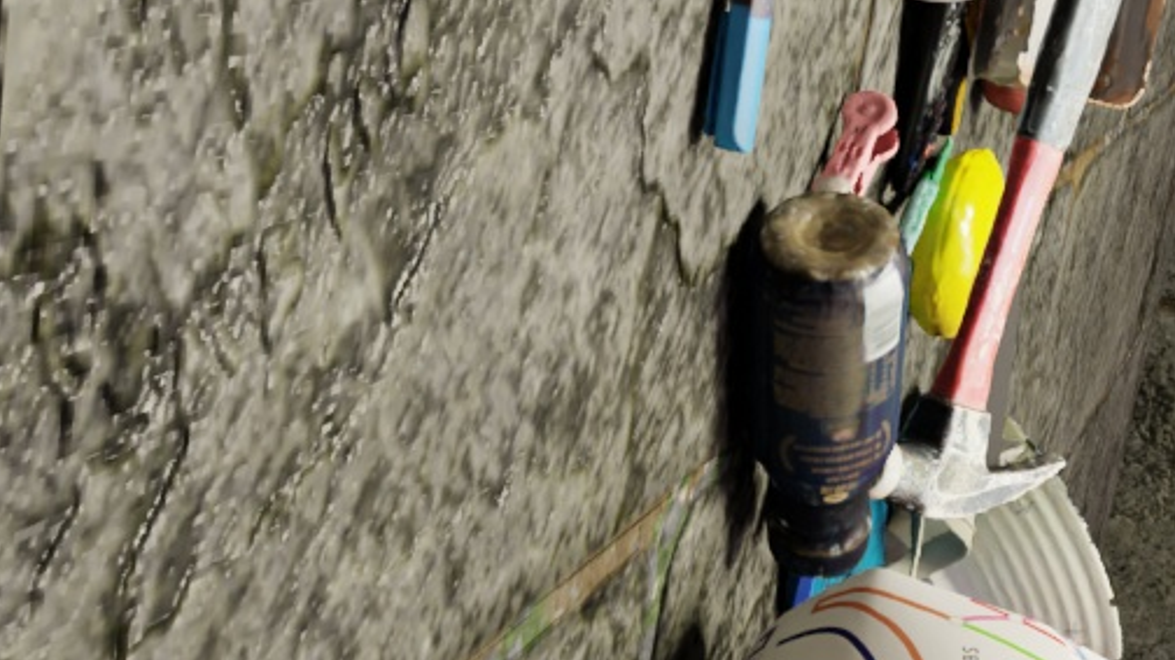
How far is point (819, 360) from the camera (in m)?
0.74
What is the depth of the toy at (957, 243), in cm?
102.0
